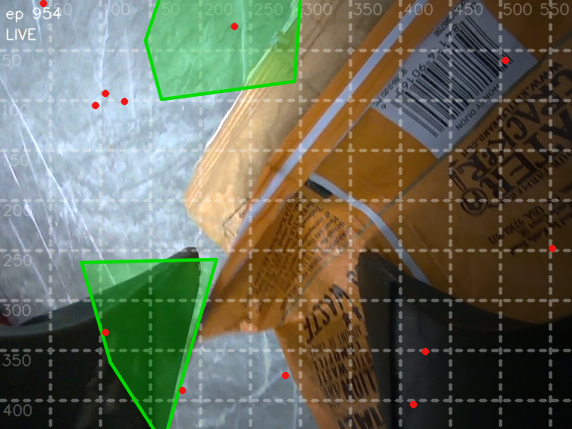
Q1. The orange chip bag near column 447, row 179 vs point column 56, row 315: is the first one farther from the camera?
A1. yep

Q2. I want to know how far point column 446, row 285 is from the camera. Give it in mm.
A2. 123mm

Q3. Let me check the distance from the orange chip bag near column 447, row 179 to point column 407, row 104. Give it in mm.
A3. 28mm

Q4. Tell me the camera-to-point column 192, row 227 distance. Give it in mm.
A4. 207mm

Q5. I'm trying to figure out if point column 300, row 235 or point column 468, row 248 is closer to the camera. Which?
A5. point column 468, row 248

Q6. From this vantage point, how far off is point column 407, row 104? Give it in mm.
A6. 115mm

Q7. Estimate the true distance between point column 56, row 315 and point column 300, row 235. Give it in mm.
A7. 89mm

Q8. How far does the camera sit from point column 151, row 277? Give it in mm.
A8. 106mm

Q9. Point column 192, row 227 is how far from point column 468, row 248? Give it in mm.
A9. 148mm

